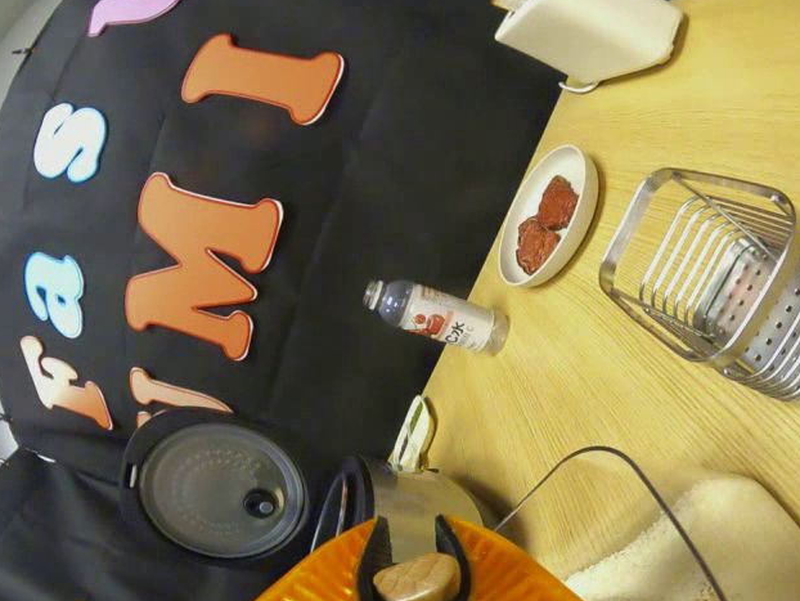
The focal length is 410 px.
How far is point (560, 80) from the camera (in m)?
0.581
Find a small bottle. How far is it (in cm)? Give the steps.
Pixel: (418, 308)
Edge pixels: (365, 291), (504, 338)
Span in the image = √((504 - 365)² + (338 - 291)²) = 147 px
True span ≈ 19.5 cm
Depth = focal length · true span / span in the image = 410 · 19.5 / 147 = 54.4 cm
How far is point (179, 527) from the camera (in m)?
0.370
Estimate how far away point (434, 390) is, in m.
0.805
